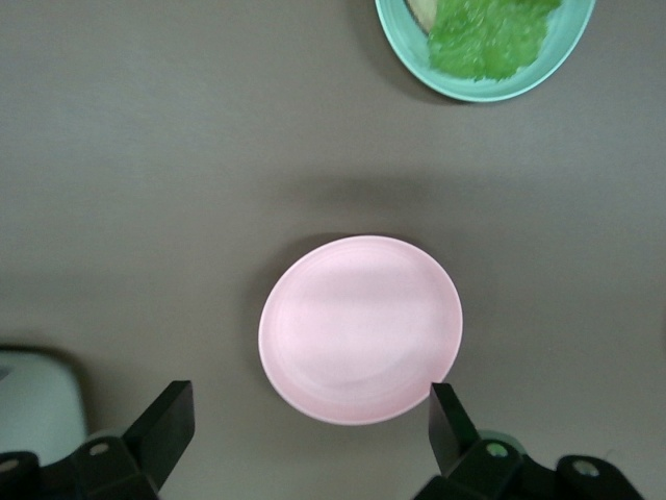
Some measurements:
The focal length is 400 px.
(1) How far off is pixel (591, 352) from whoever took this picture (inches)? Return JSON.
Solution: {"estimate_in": 18.4}
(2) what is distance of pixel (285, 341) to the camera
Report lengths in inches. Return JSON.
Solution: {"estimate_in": 15.7}
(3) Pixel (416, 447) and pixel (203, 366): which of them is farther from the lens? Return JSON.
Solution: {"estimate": "pixel (416, 447)"}
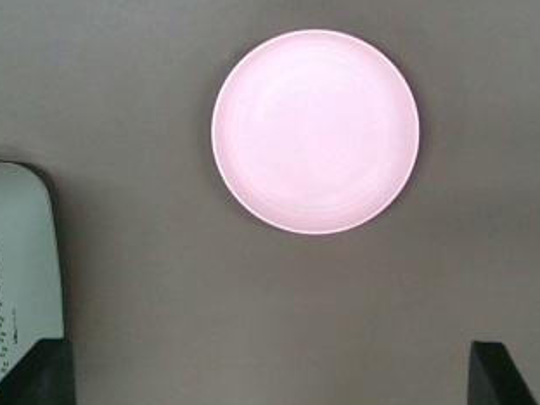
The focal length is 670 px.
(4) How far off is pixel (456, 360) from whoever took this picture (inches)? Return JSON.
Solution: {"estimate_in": 28.0}
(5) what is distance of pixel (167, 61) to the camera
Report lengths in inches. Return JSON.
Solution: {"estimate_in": 25.9}
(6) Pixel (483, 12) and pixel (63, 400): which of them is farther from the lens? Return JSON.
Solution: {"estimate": "pixel (483, 12)"}
